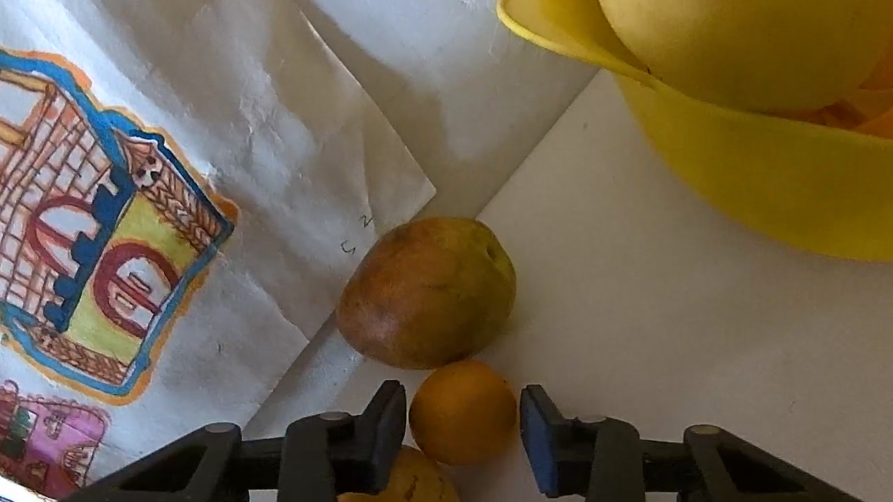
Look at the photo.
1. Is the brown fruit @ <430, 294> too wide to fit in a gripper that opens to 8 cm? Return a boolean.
False
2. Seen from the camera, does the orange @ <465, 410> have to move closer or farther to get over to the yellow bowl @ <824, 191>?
Closer
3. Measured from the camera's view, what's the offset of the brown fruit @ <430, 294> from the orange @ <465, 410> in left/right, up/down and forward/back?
1.1 cm left; 3.5 cm up; 0.5 cm forward
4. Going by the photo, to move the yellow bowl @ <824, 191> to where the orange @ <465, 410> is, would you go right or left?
Left
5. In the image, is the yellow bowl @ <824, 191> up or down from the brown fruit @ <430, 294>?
Up
